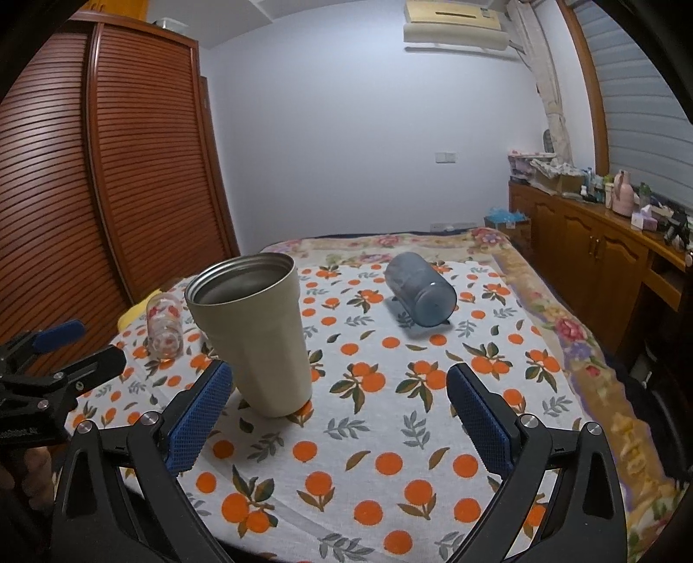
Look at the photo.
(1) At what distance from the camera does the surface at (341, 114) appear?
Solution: Looks like 1840 mm.
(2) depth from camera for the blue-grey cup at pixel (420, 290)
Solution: The camera is 294 mm from the blue-grey cup at pixel (420, 290).
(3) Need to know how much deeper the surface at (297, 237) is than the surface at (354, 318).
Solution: The surface at (297, 237) is 2047 mm farther back.
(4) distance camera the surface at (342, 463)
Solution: 176 mm from the camera.
